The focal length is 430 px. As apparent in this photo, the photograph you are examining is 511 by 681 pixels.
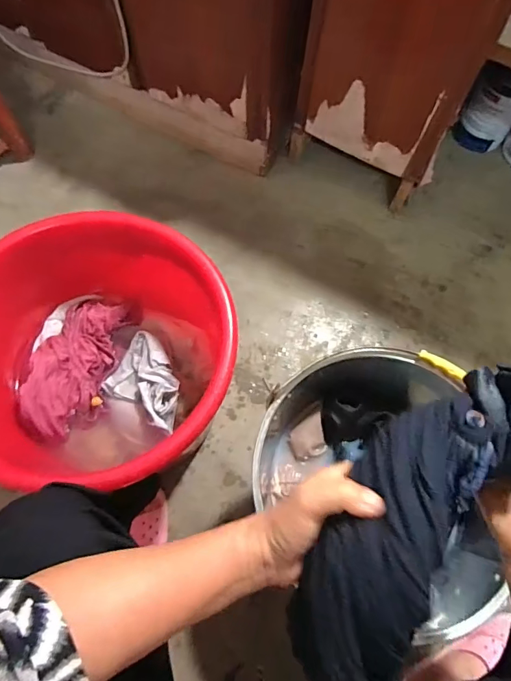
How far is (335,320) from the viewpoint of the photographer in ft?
2.945

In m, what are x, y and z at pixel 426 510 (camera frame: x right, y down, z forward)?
(0.113, 0.112, 0.283)

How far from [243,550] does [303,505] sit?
5.8cm

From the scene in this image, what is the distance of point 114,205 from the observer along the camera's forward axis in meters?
1.012

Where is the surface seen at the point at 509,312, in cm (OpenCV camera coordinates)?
(55.0, -6.0, 92.6)

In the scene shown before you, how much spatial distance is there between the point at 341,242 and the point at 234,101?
35.4 centimetres

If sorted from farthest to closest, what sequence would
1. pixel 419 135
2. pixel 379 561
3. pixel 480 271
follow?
pixel 480 271 > pixel 419 135 > pixel 379 561

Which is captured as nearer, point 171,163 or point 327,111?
point 327,111

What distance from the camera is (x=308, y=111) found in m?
0.859

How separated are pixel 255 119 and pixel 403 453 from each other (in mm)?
784

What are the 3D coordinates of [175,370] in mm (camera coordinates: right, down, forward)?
(-129, 49, 689)

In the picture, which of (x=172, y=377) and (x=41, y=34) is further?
(x=41, y=34)

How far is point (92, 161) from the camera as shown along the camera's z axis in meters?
1.054

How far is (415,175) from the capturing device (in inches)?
34.29

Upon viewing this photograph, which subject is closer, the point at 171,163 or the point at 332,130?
the point at 332,130

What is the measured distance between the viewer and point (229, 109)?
2.867ft

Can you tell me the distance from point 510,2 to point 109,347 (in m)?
0.731

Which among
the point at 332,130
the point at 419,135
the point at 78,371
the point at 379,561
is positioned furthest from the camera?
the point at 332,130

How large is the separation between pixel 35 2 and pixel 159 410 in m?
0.987

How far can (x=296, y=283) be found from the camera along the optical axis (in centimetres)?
93.1

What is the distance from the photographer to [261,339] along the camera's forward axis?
0.883 m

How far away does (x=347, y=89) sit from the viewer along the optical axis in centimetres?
77.0

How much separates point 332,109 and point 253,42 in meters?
0.190
